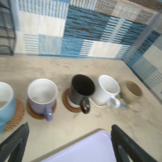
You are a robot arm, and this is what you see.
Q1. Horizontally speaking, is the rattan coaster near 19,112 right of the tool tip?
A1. no

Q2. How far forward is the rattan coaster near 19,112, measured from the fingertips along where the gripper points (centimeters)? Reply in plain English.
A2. 16.6 cm along the approach axis.

